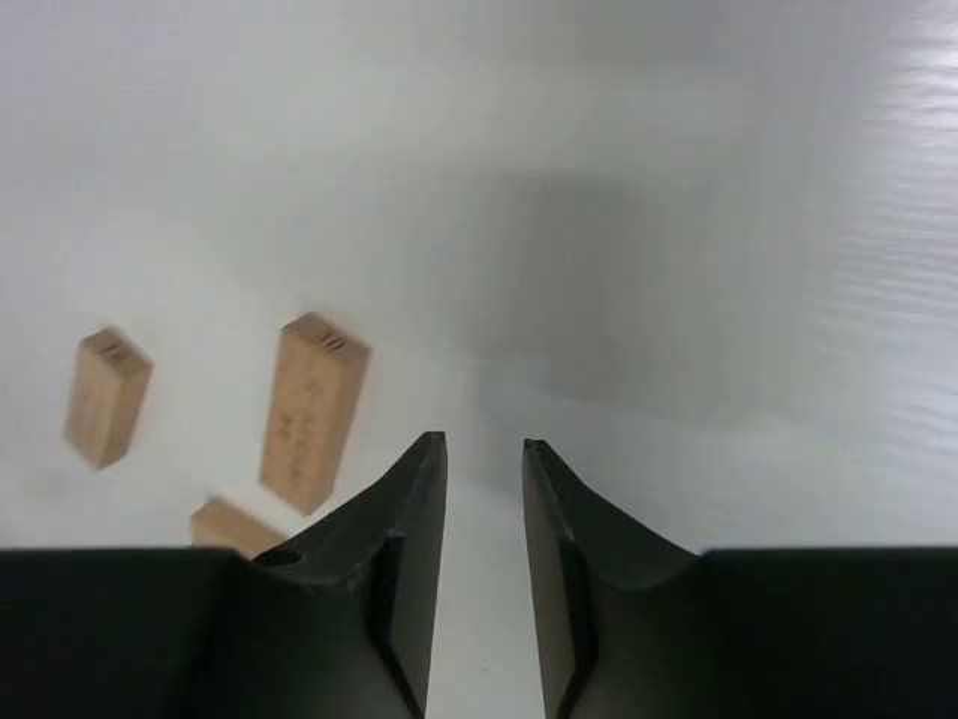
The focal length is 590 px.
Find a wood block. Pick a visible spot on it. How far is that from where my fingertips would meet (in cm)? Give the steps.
Where the fingertips would meet: pixel (478, 452), depth ≈ 14.9 cm
Wood block: pixel (321, 363), depth ≈ 18.0 cm
Ahead = object depth − fingertip depth = 18.0 − 14.9 = 3.1 cm
Right of the fingertips ≈ -4.9 cm
Down from the fingertips ≈ -2.3 cm
Total distance = √(ahead² + right² + down²) = √(3.1² + (-4.9)² + (-2.3)²) = 6.2 cm
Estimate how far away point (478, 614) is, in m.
0.220
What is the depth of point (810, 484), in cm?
14.3
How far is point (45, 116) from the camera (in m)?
0.206
